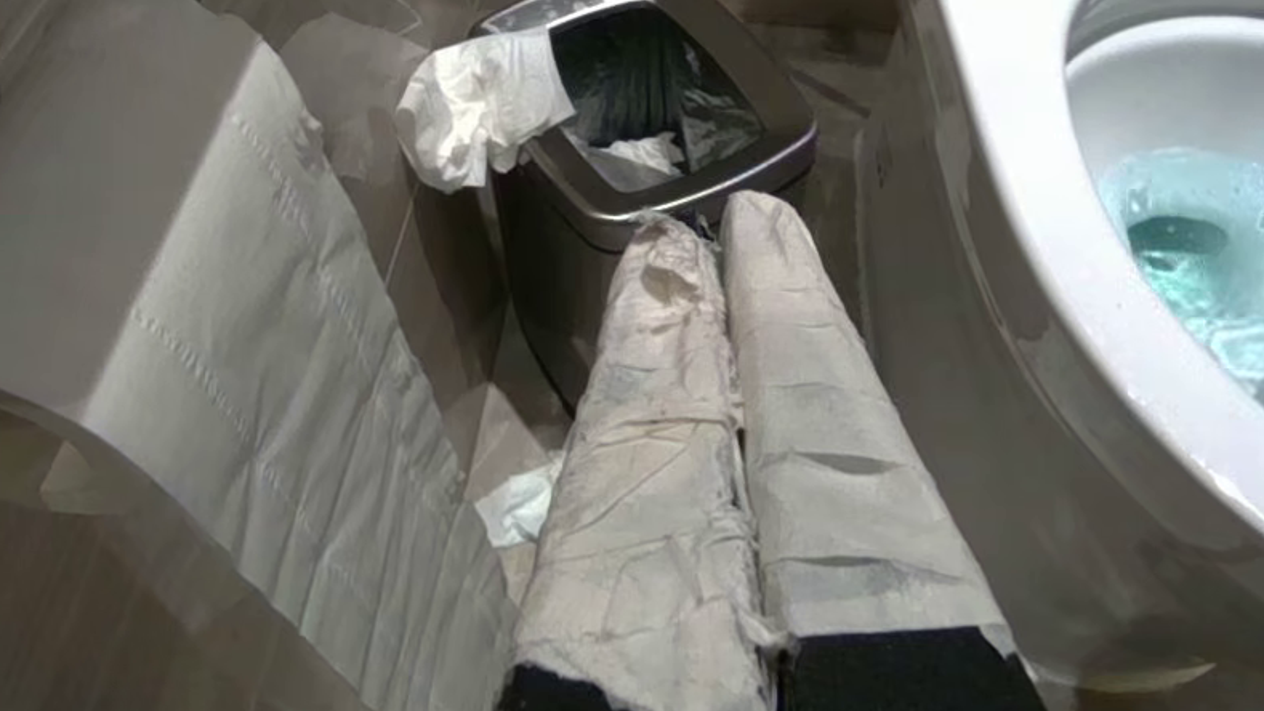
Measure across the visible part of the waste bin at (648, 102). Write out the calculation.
Real span ≈ 22.4 cm
Endpoints: (501, 237), (737, 21)
Span in the image = √((737 − 501)² + (237 − 21)²) = 320 px
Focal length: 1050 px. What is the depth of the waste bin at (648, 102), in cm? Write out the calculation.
Depth = focal length × real span / span in the image = 1050 × 22.4 / 320 = 73.5 cm
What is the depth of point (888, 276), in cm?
89.2
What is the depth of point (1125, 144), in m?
0.662
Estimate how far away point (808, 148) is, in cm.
66.3
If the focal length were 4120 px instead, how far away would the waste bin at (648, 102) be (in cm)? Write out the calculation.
Depth = focal length × real span / span in the image = 4120 × 22.4 / 320 = 288.4 cm
